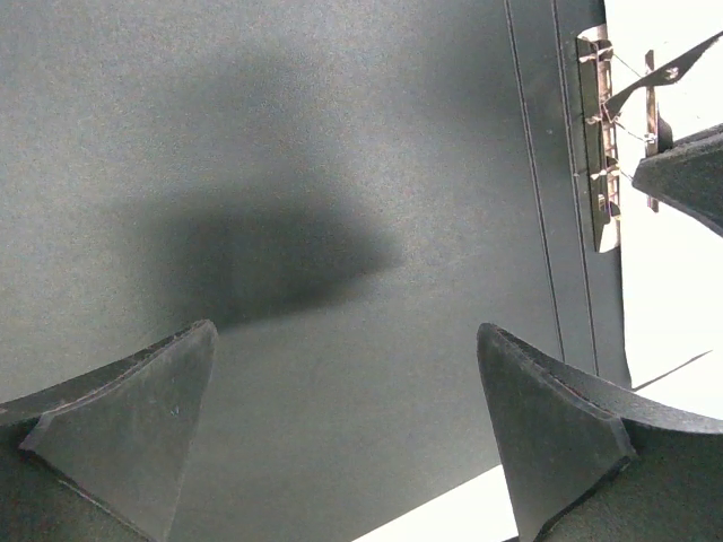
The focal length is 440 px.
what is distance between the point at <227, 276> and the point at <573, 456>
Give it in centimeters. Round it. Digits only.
13
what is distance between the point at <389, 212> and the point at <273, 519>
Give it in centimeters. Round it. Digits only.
16
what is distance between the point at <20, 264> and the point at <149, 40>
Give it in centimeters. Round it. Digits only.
8
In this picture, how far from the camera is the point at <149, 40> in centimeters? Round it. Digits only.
13
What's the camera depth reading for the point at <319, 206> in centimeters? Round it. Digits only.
17
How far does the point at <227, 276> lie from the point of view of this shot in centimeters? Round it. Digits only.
17
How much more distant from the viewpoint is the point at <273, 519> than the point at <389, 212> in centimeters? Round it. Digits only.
5
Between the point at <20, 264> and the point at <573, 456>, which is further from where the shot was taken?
point at <20, 264>
